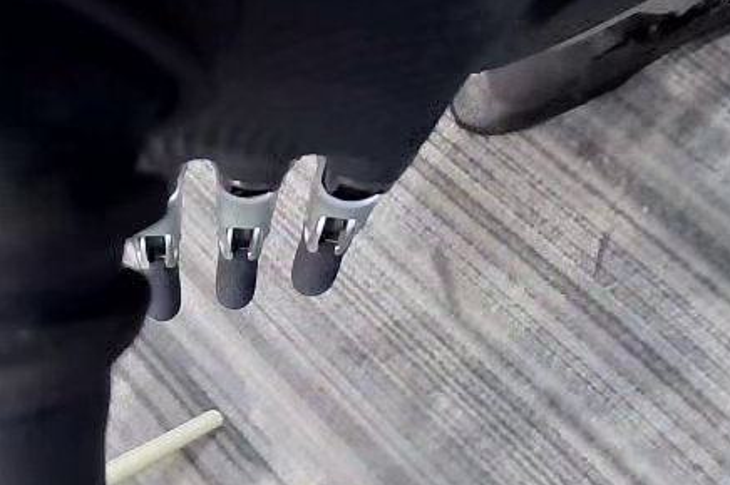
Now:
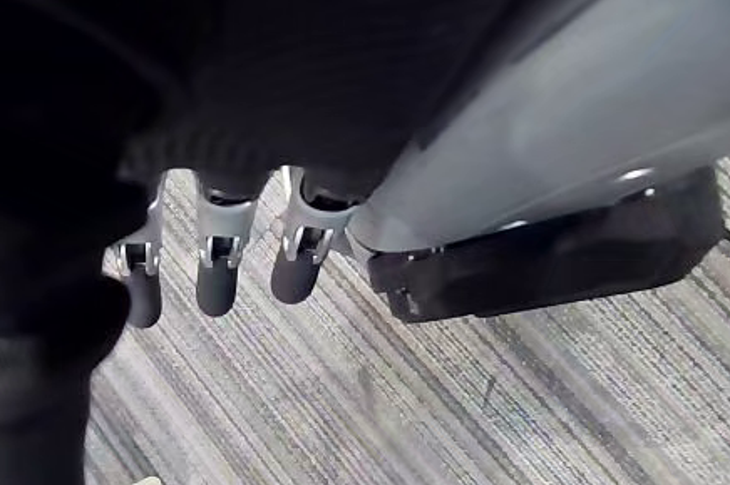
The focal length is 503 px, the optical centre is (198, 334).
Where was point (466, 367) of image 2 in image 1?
[569, 227]
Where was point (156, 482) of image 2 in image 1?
[216, 416]
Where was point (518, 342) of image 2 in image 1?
[635, 182]
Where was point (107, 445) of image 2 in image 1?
[163, 383]
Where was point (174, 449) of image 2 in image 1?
[232, 378]
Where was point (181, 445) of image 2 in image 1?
[238, 372]
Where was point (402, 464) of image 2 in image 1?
[494, 359]
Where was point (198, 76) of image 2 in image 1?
on the gripper
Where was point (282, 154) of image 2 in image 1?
on the gripper
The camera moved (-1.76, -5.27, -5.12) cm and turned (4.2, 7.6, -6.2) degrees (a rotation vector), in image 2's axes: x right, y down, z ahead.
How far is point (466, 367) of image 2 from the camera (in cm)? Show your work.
Match in image 1: (569, 227)
Lens distortion: small
Without the rotation = (569, 227) rotated by (-4.2, -7.6, 6.2) degrees = (478, 306)
Disparity in y = 306 - 367 = -61 px
Pixels from centre = 306 - 334 = -28 px
Depth = (focal length * move down - pixels from centre * move ahead) / disparity = (503 * (-5.27) - (-28) * (-5.12)) / (-61) = (-2650.81 - 143.36) / (-61) = -2794.17 / (-61) = 45.8 cm
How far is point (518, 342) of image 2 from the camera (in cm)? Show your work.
Match in image 1: (635, 182)
Lens distortion: small
Without the rotation = (635, 182) rotated by (-4.2, -7.6, 6.2) degrees = (534, 273)
Disparity in y = 273 - 342 = -69 px
Pixels from centre = 273 - 334 = -61 px
Depth = (focal length * move down - pixels from centre * move ahead) / disparity = (503 * (-5.27) - (-61) * (-5.12)) / (-69) = (-2650.81 - 312.32) / (-69) = -2963.13 / (-69) = 42.9 cm
